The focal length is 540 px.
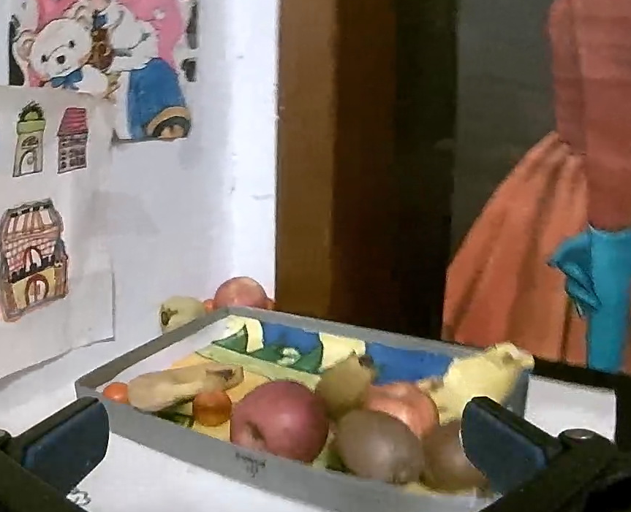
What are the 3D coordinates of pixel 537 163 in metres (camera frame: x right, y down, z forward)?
(0.329, -0.137, 0.758)

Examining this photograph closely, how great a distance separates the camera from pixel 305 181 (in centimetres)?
68.3

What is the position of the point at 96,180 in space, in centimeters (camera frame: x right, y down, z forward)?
(-22.0, -7.7, 51.9)

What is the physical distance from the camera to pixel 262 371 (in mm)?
557

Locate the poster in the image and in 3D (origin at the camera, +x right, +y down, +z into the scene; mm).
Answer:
[630,133], at (460, -180, 688)

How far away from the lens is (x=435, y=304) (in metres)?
0.876

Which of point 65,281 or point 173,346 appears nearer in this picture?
point 65,281

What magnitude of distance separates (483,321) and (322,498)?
56.9 centimetres

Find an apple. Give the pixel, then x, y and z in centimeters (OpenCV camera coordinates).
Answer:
(279, 419), at (-2.3, 11.0, 35.7)

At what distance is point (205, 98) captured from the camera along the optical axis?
65.6cm

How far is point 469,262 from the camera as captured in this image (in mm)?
837

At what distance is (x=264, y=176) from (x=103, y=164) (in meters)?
0.240

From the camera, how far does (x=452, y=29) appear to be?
0.768 m

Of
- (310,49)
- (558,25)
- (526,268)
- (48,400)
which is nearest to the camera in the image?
(48,400)

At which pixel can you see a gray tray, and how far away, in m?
(301,472), 0.342 m

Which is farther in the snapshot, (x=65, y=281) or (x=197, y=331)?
(x=197, y=331)

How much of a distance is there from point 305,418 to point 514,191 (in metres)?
0.561

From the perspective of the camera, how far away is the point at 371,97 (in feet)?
2.452

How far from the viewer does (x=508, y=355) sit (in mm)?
510

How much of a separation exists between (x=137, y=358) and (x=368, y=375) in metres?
0.265
